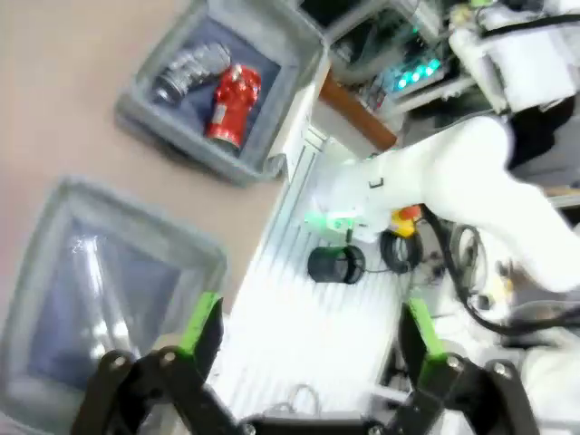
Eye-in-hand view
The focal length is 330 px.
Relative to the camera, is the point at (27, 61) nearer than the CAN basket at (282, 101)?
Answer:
yes
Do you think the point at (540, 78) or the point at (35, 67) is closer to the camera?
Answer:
point at (35, 67)
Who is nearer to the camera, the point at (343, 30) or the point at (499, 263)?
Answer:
point at (499, 263)
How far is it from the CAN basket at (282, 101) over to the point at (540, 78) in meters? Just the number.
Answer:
1.314
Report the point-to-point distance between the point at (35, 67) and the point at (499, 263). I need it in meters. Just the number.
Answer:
1.409
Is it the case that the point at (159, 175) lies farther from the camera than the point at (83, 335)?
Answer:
yes
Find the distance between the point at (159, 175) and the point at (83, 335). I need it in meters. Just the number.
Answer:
0.232
